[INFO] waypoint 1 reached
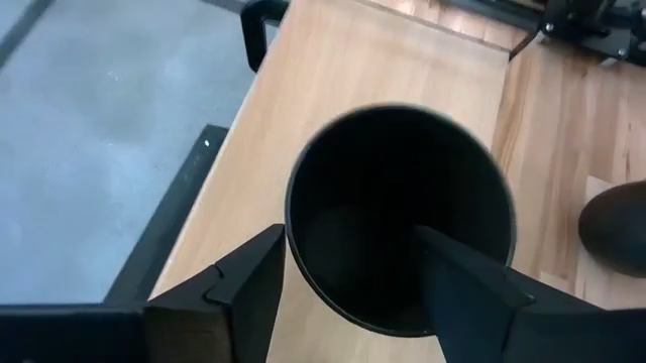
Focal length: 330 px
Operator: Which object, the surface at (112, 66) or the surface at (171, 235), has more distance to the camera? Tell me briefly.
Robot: It's the surface at (112, 66).
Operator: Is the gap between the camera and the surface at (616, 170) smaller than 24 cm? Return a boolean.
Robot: False
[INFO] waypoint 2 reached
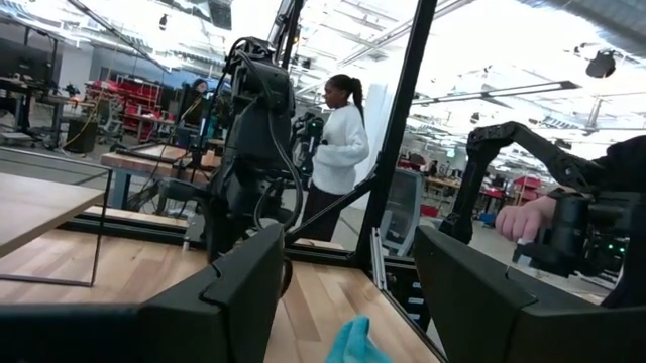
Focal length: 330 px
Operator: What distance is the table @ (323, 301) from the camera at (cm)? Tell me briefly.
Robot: Somewhere near 60.2 cm.
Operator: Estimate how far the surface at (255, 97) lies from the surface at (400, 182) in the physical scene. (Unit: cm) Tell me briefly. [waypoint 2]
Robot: Somewhere around 233.9 cm.
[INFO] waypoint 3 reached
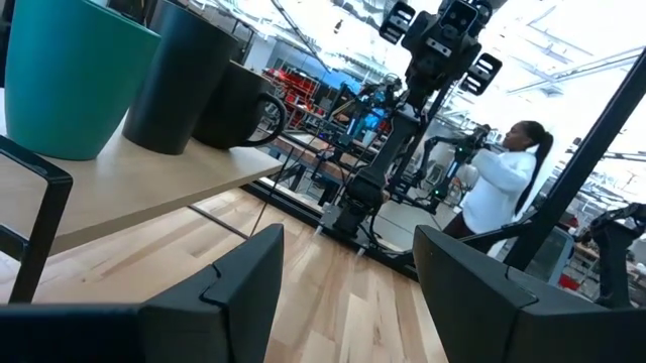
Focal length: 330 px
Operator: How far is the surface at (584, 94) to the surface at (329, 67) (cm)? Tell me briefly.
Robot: Estimated: 322.2 cm.
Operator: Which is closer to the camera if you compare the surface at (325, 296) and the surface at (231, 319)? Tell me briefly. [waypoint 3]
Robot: The nearer one is the surface at (231, 319).
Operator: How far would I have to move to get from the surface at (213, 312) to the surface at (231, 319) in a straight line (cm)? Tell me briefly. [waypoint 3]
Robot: Around 0.7 cm.
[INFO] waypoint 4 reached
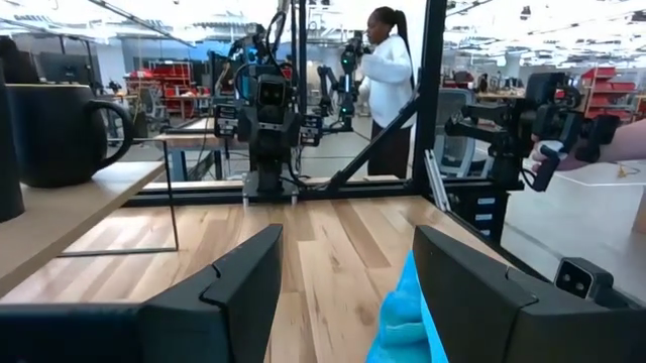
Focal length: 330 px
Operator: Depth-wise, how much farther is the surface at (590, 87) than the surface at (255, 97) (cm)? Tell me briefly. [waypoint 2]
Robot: 360.1 cm behind.
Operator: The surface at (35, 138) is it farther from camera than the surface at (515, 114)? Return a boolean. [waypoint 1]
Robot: True
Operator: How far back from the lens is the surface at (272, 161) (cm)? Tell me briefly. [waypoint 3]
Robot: Estimated at 51.2 cm.
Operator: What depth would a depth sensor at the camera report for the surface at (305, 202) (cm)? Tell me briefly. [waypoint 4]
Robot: It's roughly 74.4 cm from the lens.
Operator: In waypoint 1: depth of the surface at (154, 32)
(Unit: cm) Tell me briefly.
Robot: I'd say 133.7 cm.
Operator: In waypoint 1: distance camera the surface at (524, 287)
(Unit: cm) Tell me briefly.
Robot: The depth is 6.5 cm.
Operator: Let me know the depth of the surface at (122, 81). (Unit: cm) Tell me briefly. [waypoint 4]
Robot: The surface at (122, 81) sits about 459.3 cm away.
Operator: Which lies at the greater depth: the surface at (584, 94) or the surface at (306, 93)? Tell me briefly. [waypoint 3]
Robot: The surface at (306, 93) is further.
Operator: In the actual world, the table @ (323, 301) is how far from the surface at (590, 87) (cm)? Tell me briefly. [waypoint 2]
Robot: Roughly 495.2 cm in a straight line.
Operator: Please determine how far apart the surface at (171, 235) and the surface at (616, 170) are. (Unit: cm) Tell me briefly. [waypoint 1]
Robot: It comes to 76.6 cm.
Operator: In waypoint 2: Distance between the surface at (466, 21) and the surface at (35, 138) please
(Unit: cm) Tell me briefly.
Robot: Around 597.2 cm.
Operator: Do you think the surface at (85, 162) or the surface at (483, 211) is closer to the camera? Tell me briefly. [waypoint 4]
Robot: The surface at (85, 162) is closer.
